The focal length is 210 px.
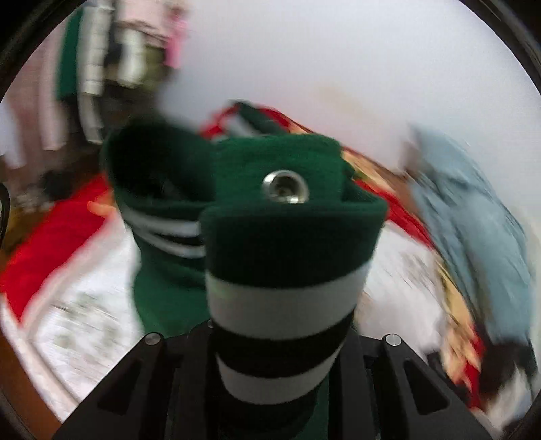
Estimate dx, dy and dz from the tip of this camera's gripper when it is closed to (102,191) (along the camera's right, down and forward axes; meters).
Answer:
(-0.388, -0.121, 0.215)

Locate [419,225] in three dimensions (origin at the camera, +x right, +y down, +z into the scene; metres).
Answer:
(0.567, -0.015, 0.660)

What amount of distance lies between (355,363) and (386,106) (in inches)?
44.48

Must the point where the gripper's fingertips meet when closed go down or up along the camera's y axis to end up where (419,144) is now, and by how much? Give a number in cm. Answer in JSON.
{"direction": "up", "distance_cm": 41.8}

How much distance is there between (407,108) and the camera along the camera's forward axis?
0.742 m

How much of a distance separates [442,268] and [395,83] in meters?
0.874

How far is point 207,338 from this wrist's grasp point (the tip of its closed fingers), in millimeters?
65

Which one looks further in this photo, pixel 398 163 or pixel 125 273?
pixel 398 163

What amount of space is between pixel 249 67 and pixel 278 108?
31.5 cm

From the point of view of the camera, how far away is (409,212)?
71.4cm

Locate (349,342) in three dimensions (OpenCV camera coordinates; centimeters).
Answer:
(3.0, 4.5, 6.9)

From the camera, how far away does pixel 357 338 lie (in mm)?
70

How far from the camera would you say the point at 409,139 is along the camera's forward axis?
2.736 feet

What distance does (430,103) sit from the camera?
66.4cm

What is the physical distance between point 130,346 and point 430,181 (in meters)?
1.030

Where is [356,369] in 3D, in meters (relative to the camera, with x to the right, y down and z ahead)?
(0.028, 0.047, 0.054)

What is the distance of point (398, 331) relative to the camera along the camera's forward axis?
32.1 cm

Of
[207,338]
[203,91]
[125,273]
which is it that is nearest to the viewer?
[207,338]

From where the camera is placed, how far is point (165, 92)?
1171mm

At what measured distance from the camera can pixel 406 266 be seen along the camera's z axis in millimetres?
487

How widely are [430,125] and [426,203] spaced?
47.3 cm

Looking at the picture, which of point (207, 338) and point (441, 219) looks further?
point (441, 219)

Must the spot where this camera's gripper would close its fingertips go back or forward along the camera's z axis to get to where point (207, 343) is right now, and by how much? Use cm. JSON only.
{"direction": "back", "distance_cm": 6.2}

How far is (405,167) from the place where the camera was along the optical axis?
93.1cm

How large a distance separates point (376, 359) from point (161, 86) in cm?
182.6

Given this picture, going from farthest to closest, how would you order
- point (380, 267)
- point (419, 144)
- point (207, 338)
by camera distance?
point (419, 144) → point (380, 267) → point (207, 338)

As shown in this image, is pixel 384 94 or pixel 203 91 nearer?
pixel 384 94
